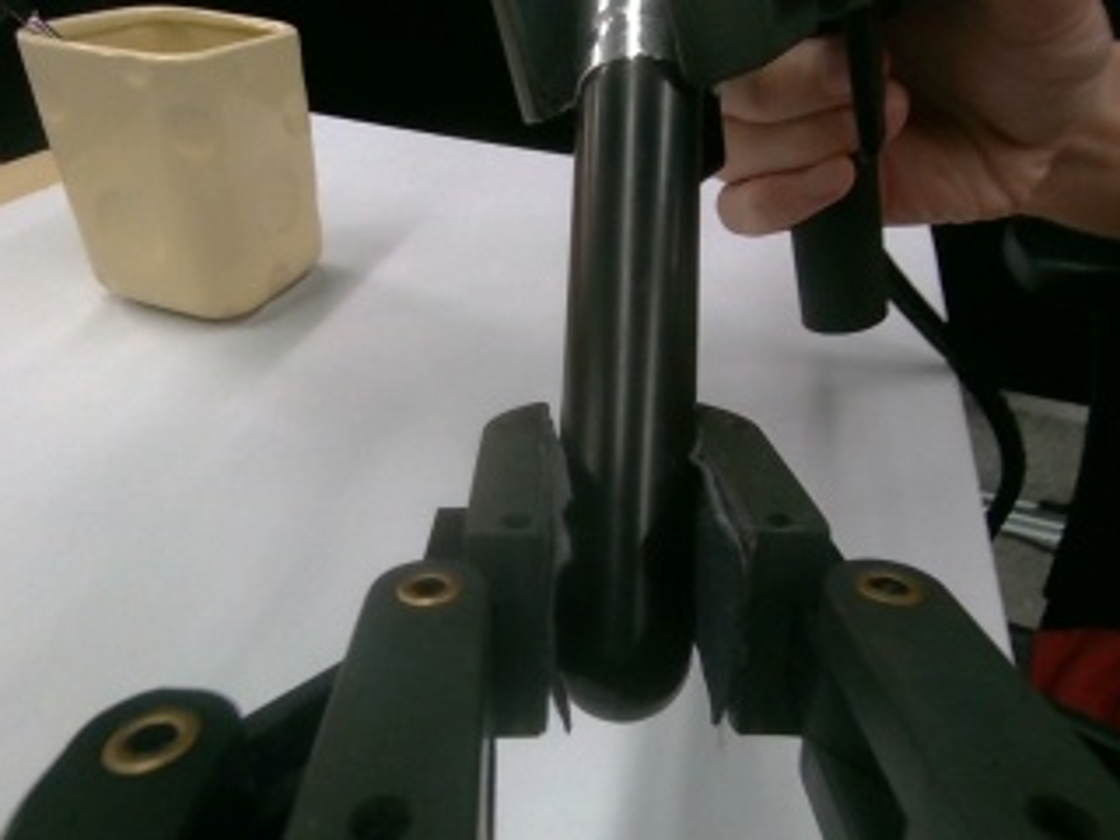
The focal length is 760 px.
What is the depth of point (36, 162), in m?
0.51
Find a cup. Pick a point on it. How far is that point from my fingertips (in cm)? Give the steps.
Where the fingertips would meet: pixel (608, 471), depth ≈ 11.4 cm
Cup: pixel (169, 85), depth ≈ 26.5 cm
Forward = object depth - fingertip depth = 26.5 - 11.4 = 15.1 cm
Right of the fingertips ≈ -14.1 cm
Down from the fingertips ≈ -12.5 cm
Straight-line distance = √(forward² + right² + down²) = √(15.1² + (-14.1)² + (-12.5)²) = 24.1 cm
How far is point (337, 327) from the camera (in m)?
0.33
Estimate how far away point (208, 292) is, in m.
0.32
